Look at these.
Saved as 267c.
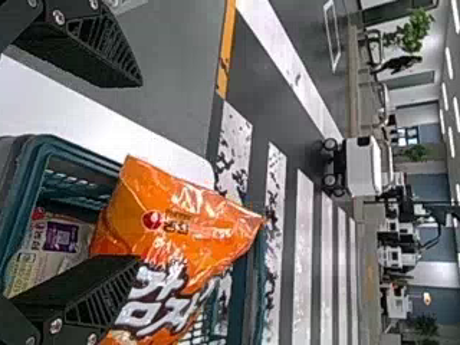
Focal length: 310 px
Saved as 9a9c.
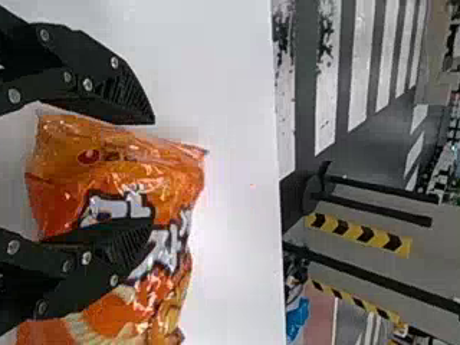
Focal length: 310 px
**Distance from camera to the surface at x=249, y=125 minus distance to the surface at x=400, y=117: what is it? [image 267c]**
-9.47 meters

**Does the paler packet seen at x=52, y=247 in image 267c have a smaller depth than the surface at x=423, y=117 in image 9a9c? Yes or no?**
yes

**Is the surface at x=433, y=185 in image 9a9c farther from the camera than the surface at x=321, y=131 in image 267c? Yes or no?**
yes

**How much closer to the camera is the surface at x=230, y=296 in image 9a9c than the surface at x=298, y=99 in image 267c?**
3.00 meters

